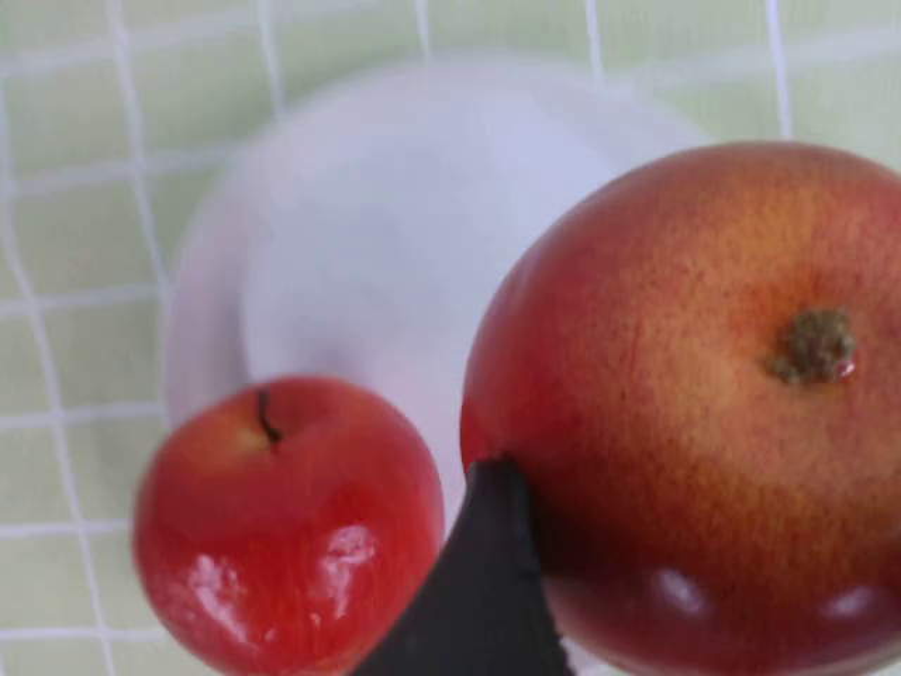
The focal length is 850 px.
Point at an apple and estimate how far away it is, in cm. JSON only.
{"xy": [289, 513], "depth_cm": 19.6}
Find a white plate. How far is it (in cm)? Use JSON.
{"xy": [352, 252], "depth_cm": 26.4}
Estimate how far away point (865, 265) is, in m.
0.098
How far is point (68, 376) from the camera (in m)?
0.295
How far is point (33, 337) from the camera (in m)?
0.296
